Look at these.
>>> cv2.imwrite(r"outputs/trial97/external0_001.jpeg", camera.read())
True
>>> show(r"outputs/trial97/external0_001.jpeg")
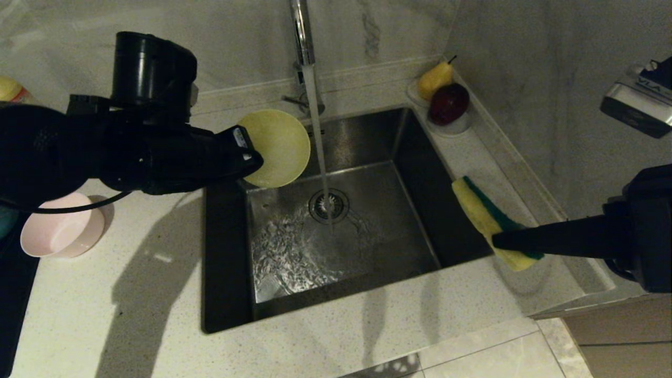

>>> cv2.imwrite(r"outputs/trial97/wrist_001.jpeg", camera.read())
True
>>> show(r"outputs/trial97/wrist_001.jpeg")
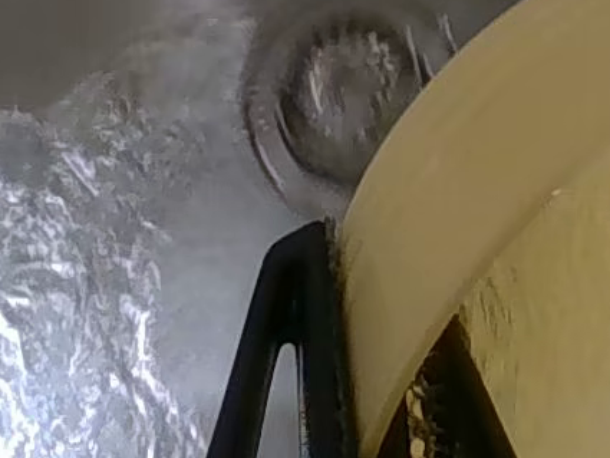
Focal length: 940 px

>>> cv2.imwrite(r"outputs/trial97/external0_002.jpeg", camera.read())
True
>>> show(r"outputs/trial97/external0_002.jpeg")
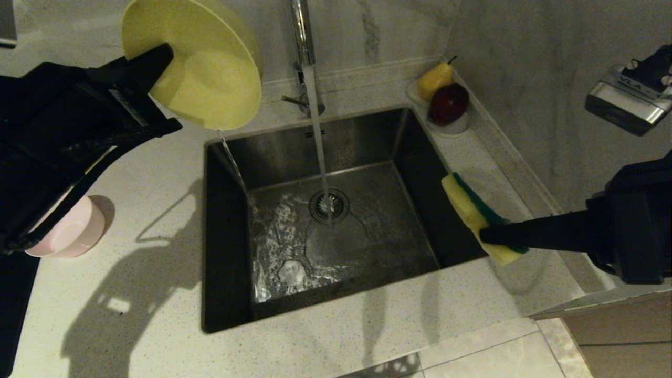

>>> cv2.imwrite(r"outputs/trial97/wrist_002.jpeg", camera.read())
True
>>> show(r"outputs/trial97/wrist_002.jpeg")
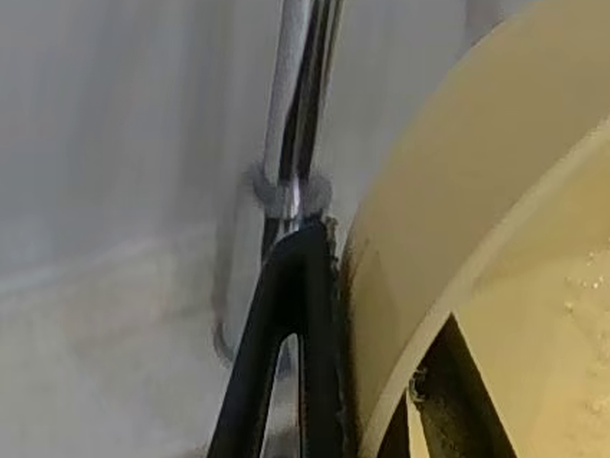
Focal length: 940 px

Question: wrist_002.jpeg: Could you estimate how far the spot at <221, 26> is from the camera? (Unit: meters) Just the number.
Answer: 0.519

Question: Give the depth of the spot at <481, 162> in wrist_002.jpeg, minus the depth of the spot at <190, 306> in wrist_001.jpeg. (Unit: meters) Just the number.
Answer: -0.357

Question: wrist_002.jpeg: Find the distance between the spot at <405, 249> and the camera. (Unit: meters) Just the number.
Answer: 0.107

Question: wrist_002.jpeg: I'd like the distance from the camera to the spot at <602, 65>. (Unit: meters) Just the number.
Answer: 0.098

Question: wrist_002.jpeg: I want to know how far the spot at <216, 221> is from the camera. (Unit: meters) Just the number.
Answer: 0.585

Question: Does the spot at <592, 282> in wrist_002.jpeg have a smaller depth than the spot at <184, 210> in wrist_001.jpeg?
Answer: Yes.

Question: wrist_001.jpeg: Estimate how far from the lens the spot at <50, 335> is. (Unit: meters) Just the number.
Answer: 0.440

